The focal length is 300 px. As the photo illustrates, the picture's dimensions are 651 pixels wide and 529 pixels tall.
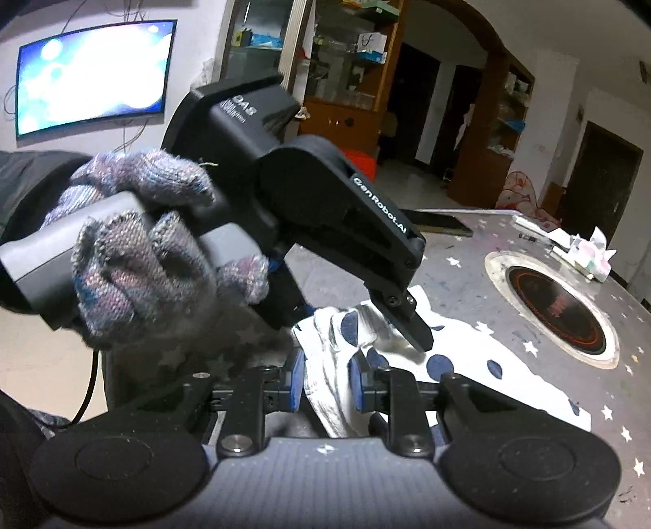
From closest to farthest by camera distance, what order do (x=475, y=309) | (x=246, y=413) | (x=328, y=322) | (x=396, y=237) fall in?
(x=246, y=413) → (x=396, y=237) → (x=328, y=322) → (x=475, y=309)

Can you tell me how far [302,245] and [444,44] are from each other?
4.978 metres

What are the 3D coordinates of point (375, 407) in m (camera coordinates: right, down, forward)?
(0.017, 0.042, 0.094)

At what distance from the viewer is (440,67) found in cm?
380.9

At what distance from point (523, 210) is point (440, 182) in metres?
1.427

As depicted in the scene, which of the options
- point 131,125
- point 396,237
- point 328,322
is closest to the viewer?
point 396,237

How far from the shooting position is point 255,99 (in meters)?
0.141

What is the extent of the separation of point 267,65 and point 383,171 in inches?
112.77

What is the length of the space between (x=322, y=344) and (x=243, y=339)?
9.6 cm

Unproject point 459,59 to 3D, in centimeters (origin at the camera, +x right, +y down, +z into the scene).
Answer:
(214.5, -351.6, 347.0)

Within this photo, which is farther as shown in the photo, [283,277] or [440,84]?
[440,84]

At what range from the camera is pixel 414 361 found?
0.189m

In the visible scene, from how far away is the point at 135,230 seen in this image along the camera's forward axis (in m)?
0.089

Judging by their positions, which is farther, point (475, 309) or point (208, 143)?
point (475, 309)

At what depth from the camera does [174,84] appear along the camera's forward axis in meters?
1.380

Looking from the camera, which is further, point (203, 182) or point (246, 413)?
point (203, 182)

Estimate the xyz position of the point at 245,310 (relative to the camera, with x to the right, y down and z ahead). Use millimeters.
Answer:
(-68, 26, 257)

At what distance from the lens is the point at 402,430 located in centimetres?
6.1

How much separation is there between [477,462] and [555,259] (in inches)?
30.90

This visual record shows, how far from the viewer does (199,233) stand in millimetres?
125

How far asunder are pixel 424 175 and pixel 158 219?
482.2cm

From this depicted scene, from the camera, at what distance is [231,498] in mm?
40

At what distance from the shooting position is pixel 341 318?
0.574 ft
